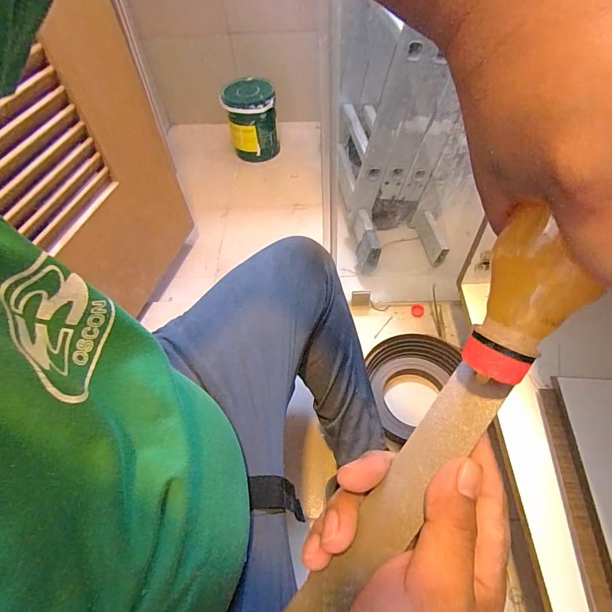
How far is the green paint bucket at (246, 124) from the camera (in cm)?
129.6
